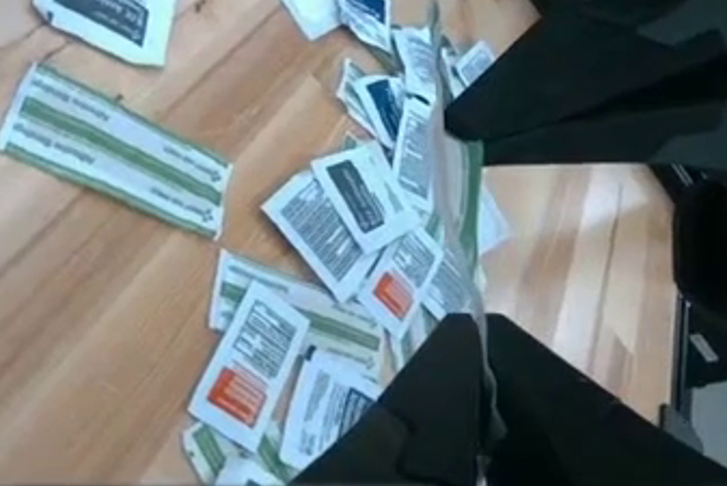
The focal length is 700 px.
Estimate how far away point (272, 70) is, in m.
0.340
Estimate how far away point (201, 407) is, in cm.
25.1
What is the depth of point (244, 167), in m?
0.306
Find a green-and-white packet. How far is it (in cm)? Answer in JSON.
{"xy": [72, 135], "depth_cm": 25.1}
